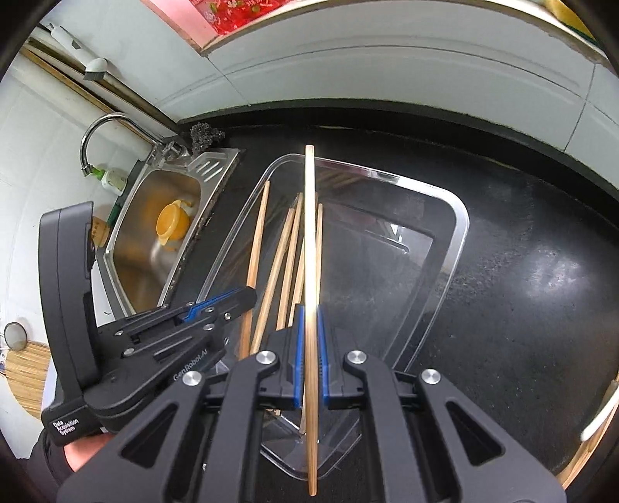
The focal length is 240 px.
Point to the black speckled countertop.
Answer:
[523, 271]

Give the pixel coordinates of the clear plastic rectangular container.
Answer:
(444, 248)

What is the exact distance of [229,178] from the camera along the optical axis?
0.347 meters

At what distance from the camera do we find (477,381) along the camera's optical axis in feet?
0.469

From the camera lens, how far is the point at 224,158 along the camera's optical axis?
0.369 meters

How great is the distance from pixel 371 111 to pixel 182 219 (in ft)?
1.905

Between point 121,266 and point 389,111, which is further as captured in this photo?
point 121,266

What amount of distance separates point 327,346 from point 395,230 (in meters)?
0.156

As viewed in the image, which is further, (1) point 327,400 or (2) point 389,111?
(2) point 389,111

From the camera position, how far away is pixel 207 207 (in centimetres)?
33.8

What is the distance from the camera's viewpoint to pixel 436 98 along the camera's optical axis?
6.94 inches

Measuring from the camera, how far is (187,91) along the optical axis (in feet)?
1.125

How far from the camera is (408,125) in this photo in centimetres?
22.2

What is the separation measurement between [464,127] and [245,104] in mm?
338

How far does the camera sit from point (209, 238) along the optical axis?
0.325m

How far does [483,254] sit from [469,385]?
0.381 feet

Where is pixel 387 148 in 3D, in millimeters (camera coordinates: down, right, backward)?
(-122, 89, -245)

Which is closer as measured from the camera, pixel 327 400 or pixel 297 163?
pixel 327 400

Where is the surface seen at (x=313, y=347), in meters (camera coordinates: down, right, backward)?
(0.046, 0.001, -0.111)
